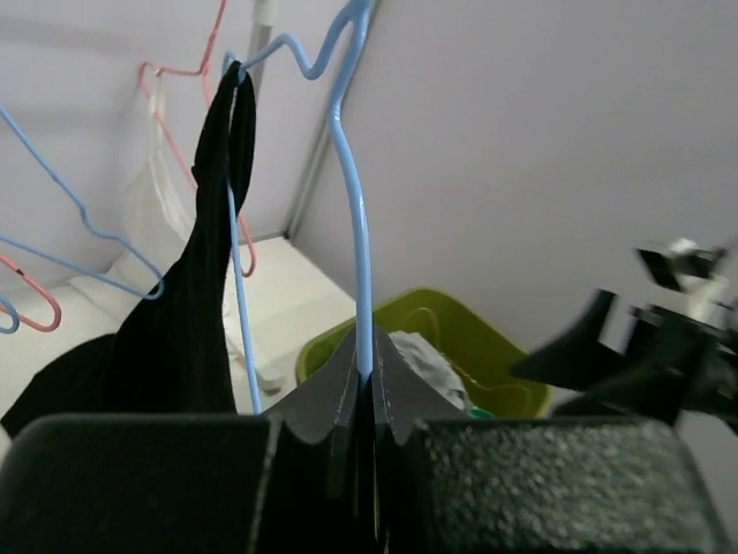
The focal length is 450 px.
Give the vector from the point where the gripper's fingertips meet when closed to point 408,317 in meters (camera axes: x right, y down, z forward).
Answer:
(0.066, 0.042, 0.640)

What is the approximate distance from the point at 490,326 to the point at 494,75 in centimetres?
41.6

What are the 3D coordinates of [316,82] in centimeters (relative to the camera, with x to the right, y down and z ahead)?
(-10.7, -39.1, 87.4)

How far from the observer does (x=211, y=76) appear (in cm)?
70.2

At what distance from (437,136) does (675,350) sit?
61.2cm

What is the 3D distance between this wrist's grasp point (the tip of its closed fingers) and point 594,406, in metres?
0.254

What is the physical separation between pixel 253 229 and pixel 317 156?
0.215 m

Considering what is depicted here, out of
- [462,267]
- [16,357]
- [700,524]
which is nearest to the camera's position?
[700,524]

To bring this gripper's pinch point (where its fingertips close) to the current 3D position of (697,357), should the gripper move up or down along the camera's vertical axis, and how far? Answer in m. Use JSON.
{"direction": "down", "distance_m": 0.034}

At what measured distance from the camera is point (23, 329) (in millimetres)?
613

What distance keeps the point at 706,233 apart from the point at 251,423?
0.764m

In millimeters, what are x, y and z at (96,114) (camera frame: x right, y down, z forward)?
(-375, -230, 609)

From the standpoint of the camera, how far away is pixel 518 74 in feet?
2.366

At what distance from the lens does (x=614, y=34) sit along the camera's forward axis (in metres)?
0.631

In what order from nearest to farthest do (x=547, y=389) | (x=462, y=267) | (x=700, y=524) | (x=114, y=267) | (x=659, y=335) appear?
(x=700, y=524) < (x=659, y=335) < (x=547, y=389) < (x=114, y=267) < (x=462, y=267)

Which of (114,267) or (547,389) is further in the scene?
(114,267)

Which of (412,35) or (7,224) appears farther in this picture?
(412,35)

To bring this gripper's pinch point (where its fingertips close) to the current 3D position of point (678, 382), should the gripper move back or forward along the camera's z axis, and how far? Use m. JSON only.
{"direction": "forward", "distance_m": 0.164}

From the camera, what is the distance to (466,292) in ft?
2.870

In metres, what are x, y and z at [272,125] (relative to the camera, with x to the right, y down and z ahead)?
(-0.189, -0.303, 0.861)

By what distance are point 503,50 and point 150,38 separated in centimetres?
52.8

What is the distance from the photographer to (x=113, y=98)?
61.3 cm

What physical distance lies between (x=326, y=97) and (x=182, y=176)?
337mm

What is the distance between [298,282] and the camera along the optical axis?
3.108 ft

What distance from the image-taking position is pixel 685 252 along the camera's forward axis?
0.355m

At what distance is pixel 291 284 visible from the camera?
931mm

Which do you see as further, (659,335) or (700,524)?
(659,335)
